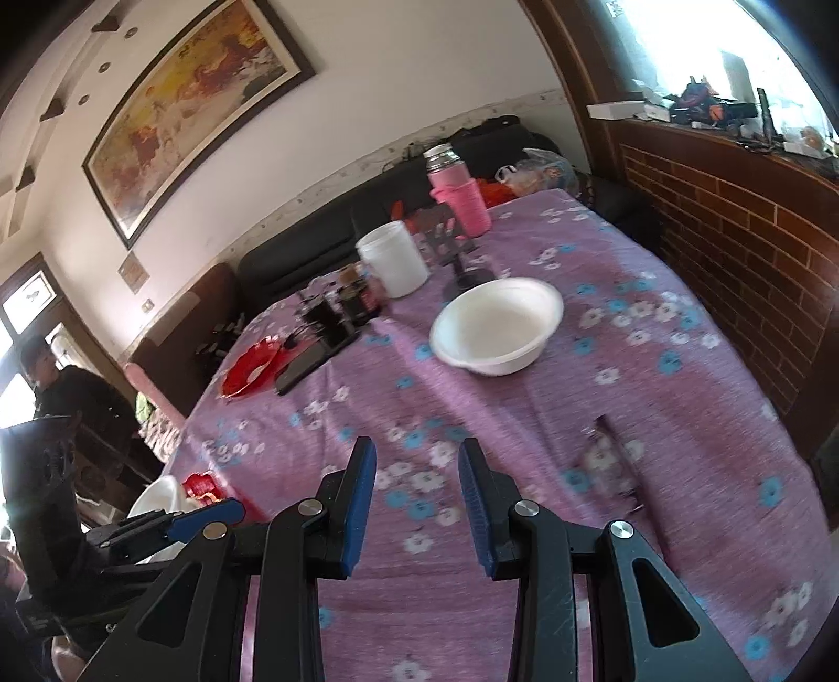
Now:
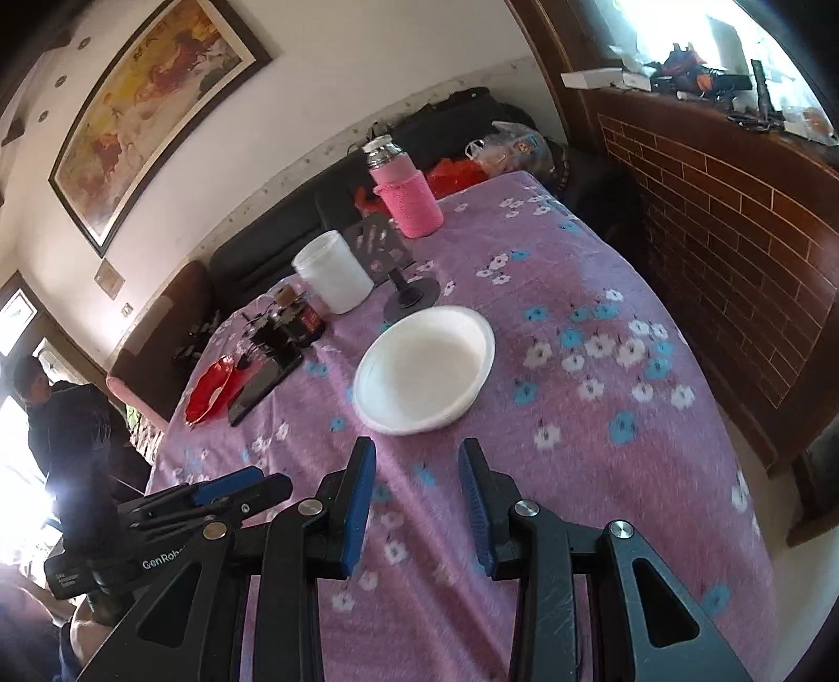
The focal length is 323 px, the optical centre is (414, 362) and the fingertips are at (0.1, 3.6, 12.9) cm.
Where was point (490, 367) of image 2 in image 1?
[560, 315]
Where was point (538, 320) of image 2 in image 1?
[588, 294]
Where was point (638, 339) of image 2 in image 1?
[671, 303]
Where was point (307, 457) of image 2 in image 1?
[371, 413]
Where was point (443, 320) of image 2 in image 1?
[514, 285]
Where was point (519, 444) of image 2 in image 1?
[584, 383]
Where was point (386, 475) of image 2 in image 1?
[464, 416]
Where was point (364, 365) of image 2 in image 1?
[441, 322]
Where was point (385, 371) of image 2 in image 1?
[463, 324]
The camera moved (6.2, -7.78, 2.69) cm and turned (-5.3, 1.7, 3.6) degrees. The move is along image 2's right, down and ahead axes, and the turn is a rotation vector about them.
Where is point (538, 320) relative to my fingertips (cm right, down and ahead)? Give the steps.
Match in image 1: (588, 294)
Lens distortion: too large to triangulate
Depth by eye: about 28.8 cm
Right of the camera: about 11.8 cm
Down from the camera: about -3.9 cm
From the fingertips = (right, down, depth) - fingertips = (11.8, -3.9, 28.8) - (0.1, 3.6, 12.9) = (11.7, -7.5, 15.9) cm
Between the fingers? no
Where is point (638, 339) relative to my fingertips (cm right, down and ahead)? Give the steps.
Match in image 1: (671, 303)
Lens distortion: too large to triangulate
Depth by eye: about 21.6 cm
Right of the camera: about 18.3 cm
Down from the camera: about -1.8 cm
From the fingertips = (right, down, depth) - fingertips = (18.3, -1.8, 21.6) - (0.1, 3.6, 12.9) = (18.2, -5.4, 8.7) cm
Between the fingers? no
